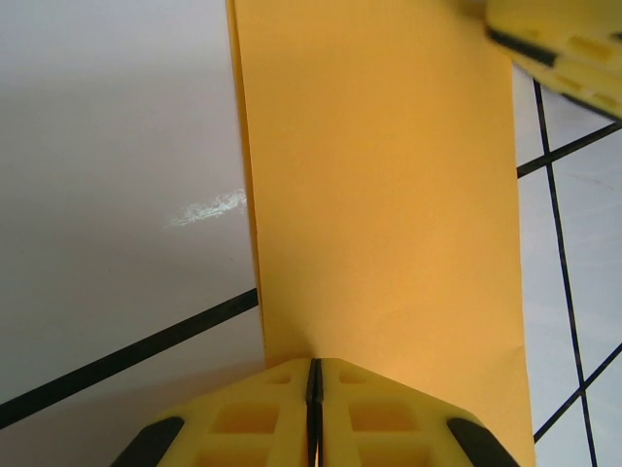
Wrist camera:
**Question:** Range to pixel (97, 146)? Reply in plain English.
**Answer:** The scene depth at pixel (97, 146) is 70 mm.

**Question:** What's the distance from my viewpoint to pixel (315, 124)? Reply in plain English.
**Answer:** Measured from the camera, pixel (315, 124) is 92 mm away.

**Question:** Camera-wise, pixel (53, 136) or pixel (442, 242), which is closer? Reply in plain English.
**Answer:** The nearer to the camera, of pixel (53, 136) and pixel (442, 242), is pixel (53, 136).

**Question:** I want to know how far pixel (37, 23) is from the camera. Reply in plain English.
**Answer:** The depth of pixel (37, 23) is 65 mm.

